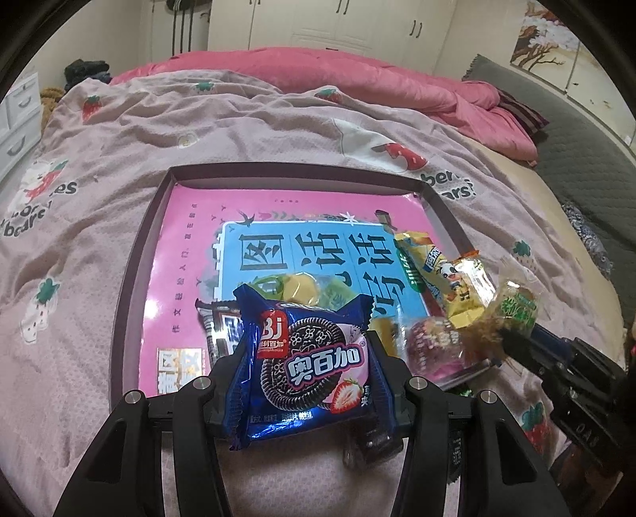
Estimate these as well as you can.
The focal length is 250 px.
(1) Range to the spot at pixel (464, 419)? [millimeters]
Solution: 60 mm
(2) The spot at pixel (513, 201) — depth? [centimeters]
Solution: 35 cm
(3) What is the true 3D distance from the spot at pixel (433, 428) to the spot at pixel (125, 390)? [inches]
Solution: 6 in
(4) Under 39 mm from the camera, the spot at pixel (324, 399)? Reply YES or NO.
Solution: NO
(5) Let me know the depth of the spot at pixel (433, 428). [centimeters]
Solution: 5 cm
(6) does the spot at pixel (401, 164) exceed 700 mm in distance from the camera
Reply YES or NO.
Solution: NO
